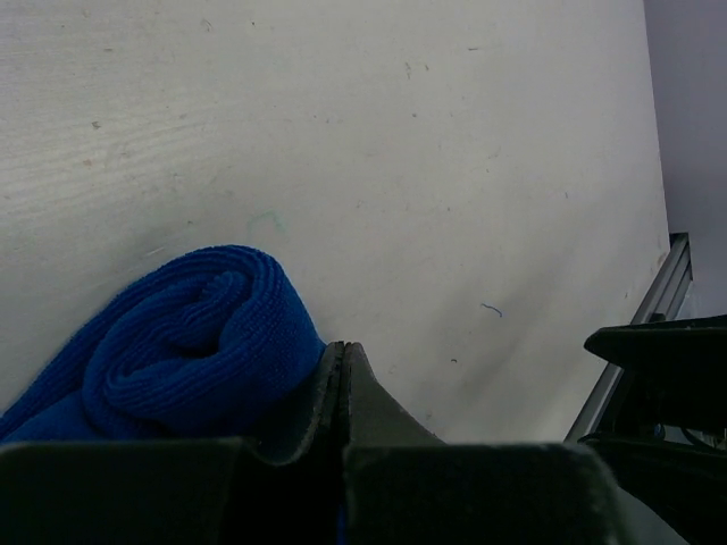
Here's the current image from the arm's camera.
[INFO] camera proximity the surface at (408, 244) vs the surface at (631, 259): surface at (408, 244)
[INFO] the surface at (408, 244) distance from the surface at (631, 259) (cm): 34.7
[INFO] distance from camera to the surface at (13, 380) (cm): 10.1
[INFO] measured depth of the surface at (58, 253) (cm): 10.7
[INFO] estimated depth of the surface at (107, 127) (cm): 11.5
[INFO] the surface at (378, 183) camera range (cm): 18.7
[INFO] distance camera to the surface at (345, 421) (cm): 8.3
